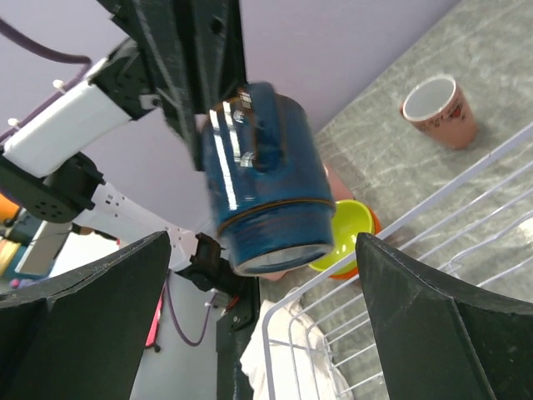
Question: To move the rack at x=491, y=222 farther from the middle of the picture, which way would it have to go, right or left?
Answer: Right

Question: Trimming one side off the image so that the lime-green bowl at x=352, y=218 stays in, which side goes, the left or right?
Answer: Left

